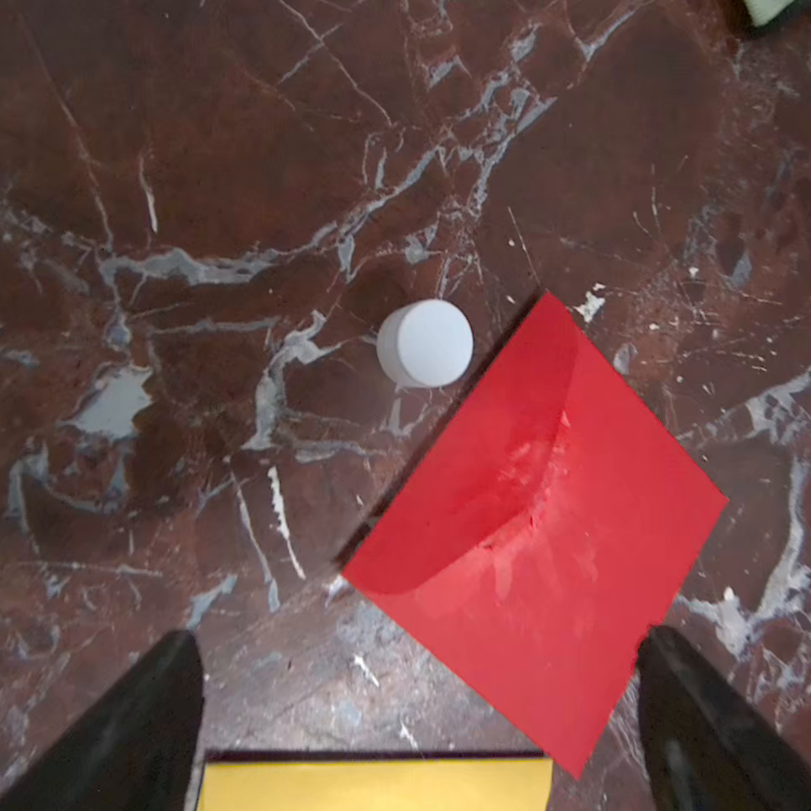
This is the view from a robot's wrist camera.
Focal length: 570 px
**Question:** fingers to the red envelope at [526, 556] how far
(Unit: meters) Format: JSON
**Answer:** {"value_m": 0.10}

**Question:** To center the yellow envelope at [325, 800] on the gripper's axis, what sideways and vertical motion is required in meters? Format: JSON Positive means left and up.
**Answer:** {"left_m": 0.03, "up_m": -0.09}

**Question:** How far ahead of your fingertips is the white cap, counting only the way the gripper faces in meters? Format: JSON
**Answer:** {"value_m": 0.08}

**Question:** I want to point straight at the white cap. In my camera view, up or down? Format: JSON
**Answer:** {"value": "up"}

